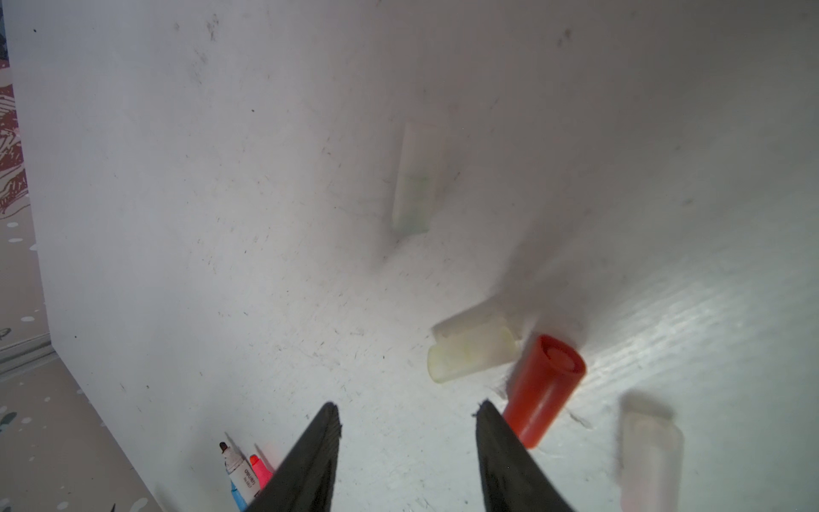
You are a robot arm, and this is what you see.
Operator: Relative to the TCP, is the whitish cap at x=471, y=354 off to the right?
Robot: yep
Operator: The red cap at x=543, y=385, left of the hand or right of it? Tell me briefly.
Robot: Easy: right.
